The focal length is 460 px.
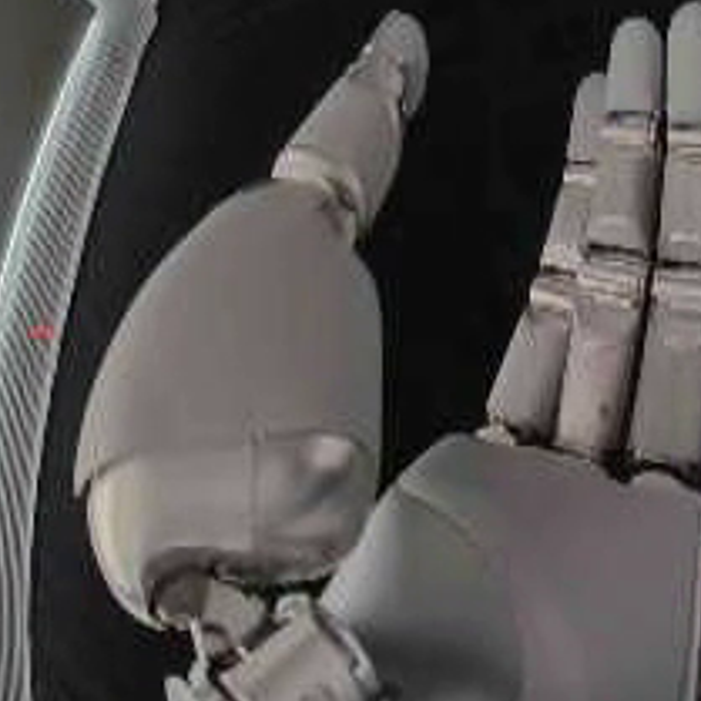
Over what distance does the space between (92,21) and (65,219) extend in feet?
1.866

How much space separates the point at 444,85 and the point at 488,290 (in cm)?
32.5

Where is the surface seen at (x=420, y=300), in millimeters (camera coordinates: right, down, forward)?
(109, -62, 709)

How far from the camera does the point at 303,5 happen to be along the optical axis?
1022mm

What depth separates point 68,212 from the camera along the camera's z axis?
1.343 meters

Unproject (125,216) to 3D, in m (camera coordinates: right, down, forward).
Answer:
(-0.679, -0.275, 1.286)

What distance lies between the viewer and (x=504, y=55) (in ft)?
2.238

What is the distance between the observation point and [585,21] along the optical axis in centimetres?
60.2

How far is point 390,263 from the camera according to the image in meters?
0.749

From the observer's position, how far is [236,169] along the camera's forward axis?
102.9 centimetres

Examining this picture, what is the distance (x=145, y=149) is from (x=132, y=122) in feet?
0.621

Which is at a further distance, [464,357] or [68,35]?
[68,35]

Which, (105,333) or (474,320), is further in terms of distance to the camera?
(105,333)

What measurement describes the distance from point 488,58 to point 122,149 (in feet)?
4.070

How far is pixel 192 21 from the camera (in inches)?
52.75

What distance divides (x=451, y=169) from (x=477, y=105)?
0.104 meters

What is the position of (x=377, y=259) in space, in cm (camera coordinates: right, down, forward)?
(4.4, -12.0, 76.2)

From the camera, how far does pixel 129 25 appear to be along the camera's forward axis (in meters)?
1.448

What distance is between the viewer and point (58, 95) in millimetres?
1286

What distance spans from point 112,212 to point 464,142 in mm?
1138
